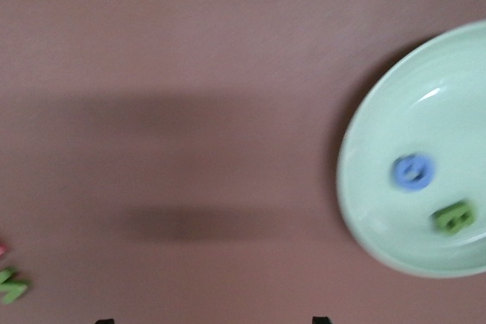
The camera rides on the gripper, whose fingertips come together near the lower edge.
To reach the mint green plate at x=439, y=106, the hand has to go right.
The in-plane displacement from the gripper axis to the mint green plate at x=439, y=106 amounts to 172 millimeters to the right and 124 millimeters up.
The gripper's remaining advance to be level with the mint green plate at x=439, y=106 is 110 millimeters.
